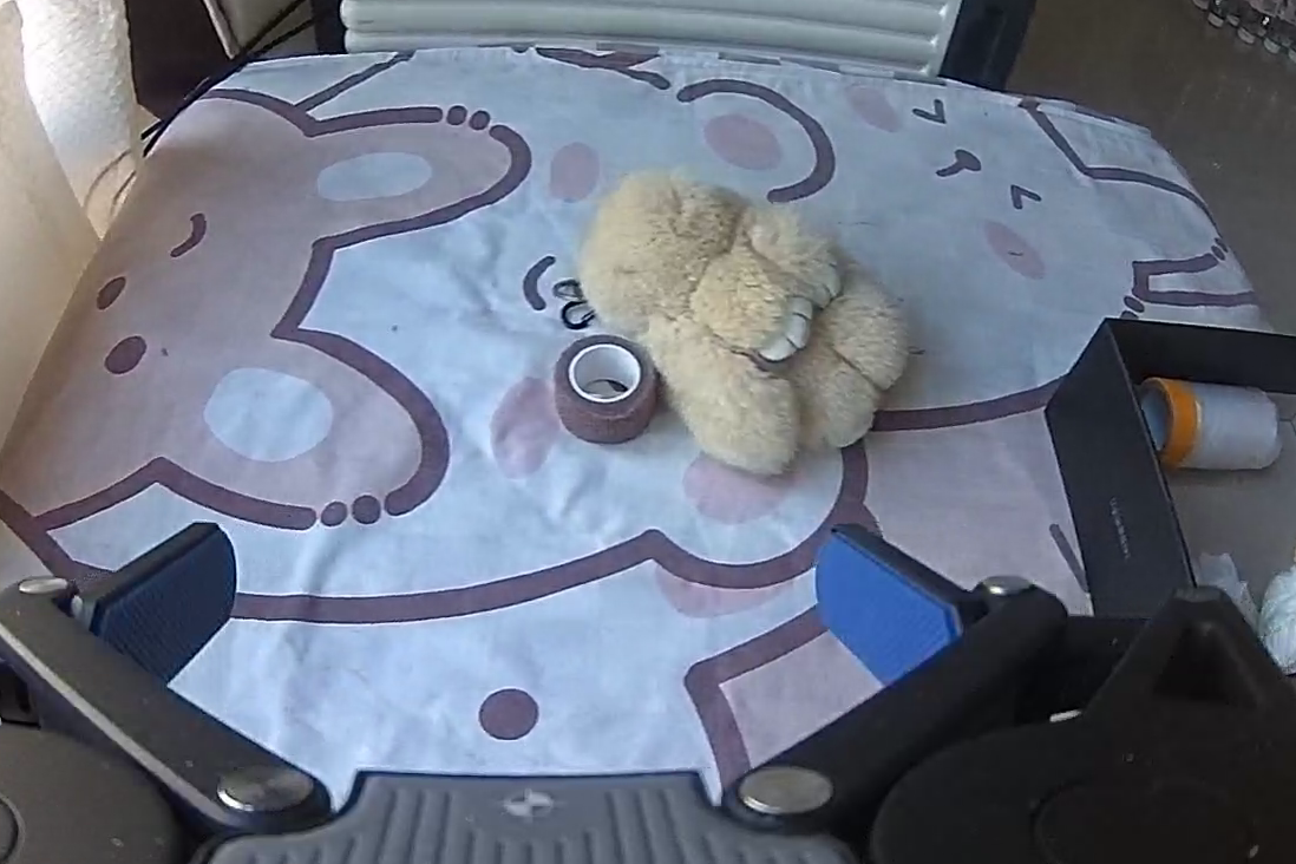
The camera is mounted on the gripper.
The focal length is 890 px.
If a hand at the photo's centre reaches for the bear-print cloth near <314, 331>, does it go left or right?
left
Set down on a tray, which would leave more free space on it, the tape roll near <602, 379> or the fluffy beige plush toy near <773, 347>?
the tape roll
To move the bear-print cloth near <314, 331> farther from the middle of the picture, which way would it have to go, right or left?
left
